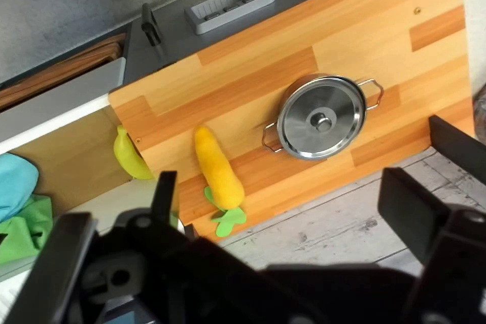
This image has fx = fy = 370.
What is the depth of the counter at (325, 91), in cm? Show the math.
Real span: about 39.1 cm
Opposite edges: (148, 167), (465, 32)
Apparent span = sqrt((465 - 148)^2 + (167 - 32)^2) = 345 px
Distance = focal length * real span / apparent span = 370 * 39.1 / 345 = 41.9 cm
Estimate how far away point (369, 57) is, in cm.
41.5
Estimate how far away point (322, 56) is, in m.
0.407
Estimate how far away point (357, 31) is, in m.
0.400
